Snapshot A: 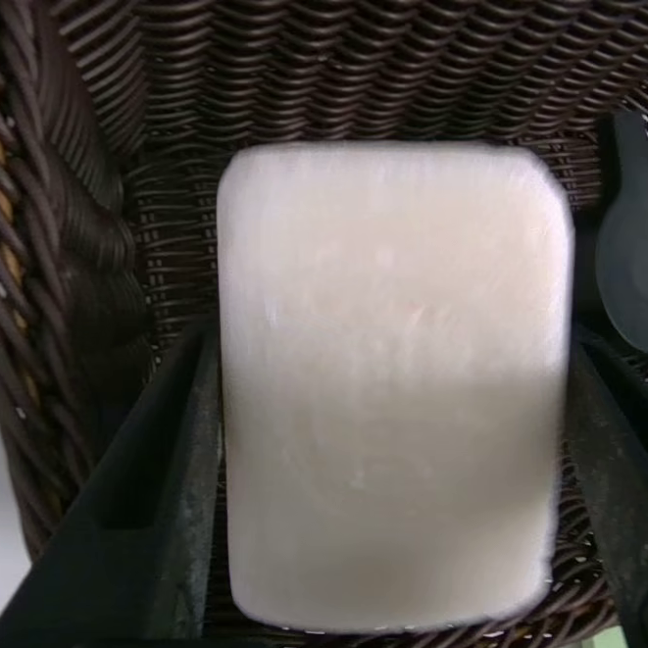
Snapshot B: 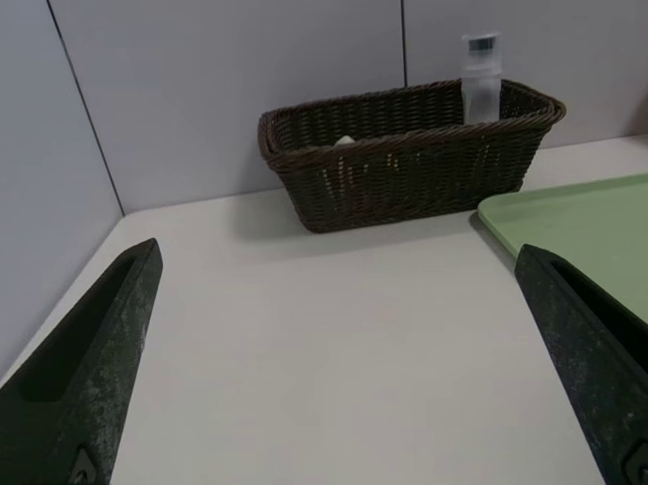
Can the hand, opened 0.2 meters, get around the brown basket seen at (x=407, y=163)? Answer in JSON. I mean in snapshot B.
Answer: {"answer": false}
